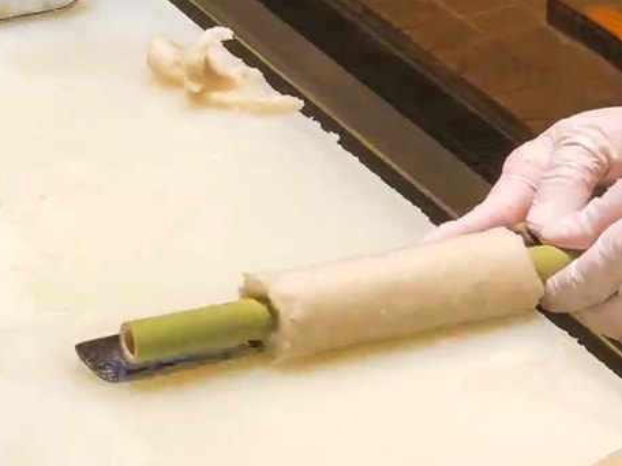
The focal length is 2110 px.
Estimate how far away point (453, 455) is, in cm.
106.8
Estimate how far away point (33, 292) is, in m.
1.17
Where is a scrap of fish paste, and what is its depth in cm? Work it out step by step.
Location: (216, 74)
Endpoints: (149, 45), (299, 109)
Apparent span = sqrt((299 - 149)^2 + (109 - 45)^2) = 163 px
Physical span: about 10.5 cm
Depth = focal length * physical span / apparent span = 2110 * 10.5 / 163 = 135.9 cm
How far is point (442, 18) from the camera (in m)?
2.01
